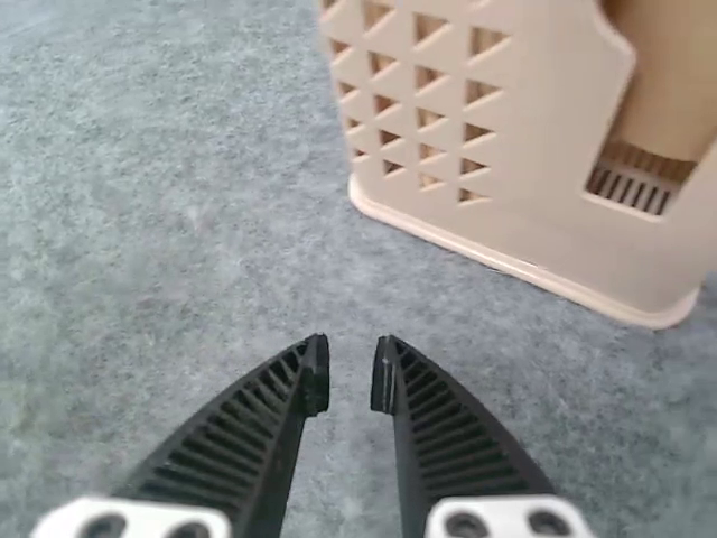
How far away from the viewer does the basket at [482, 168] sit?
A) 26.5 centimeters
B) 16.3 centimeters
B
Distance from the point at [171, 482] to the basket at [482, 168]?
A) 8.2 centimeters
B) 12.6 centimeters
B
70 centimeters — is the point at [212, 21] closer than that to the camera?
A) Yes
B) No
A
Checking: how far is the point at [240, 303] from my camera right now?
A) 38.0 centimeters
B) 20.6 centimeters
B
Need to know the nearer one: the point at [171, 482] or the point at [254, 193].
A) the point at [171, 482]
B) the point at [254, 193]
A
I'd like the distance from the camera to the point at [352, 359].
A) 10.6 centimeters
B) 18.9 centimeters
B
